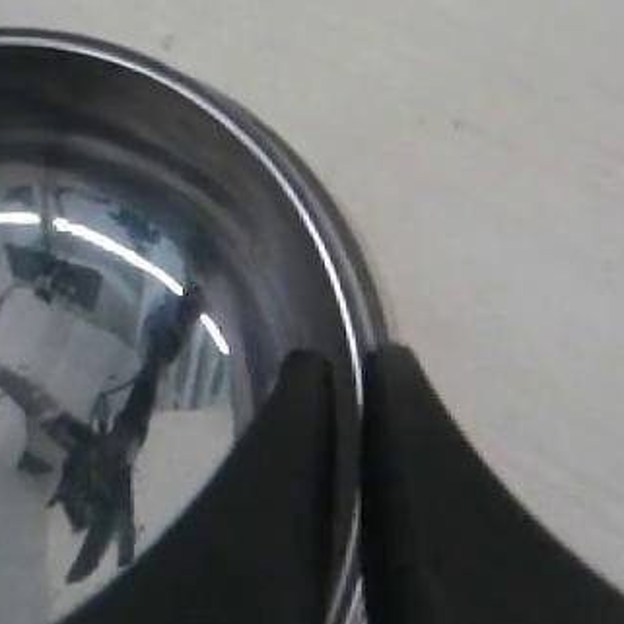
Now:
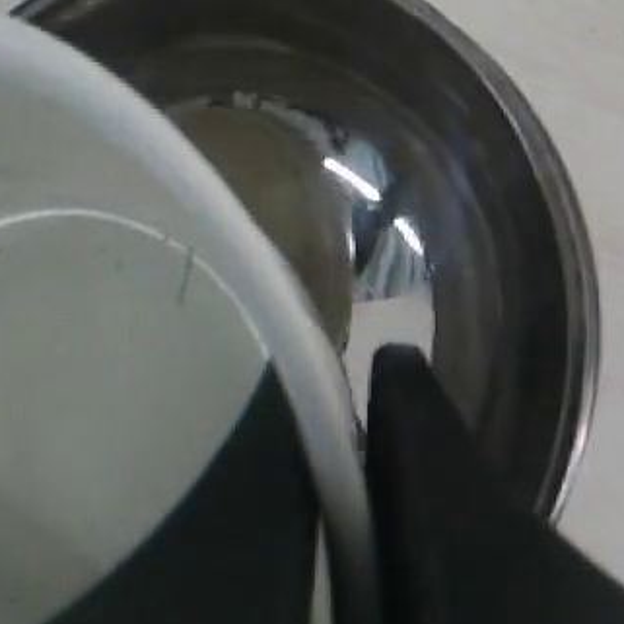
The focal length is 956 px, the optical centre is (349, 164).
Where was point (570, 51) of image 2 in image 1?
[399, 138]
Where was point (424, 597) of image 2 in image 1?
on the gripper
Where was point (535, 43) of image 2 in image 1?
[365, 129]
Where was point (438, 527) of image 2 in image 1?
on the gripper
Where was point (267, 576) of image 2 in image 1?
on the gripper
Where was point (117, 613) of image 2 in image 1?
on the gripper
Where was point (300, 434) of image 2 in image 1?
on the gripper
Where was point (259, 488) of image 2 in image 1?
on the gripper
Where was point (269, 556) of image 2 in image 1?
on the gripper
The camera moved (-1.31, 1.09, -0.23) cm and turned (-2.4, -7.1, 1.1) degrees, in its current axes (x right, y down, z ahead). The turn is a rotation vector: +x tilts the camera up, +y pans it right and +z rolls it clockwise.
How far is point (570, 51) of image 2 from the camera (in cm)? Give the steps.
Same point in image 1: (399, 138)
Lens distortion: small
With the camera's turn undone = (399, 138) rotated by (2.4, 7.1, -1.1) degrees = (519, 95)
Parallax in x = 519 - 570 = -51 px
Pixels from centre = 519 - 349 = 170 px
Depth = (focal length · move right - pixels from centre · move ahead) / parallax = (956 · (-1.31) - 170 · (-0.23)) / (-51) = (-1252.36 - (-39.1)) / (-51) = -1213.26 / (-51) = 23.8 cm
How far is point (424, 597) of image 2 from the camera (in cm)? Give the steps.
Same point in image 1: it moves with the camera, so can't triangulate
Estimated depth ≈ 6.7 cm
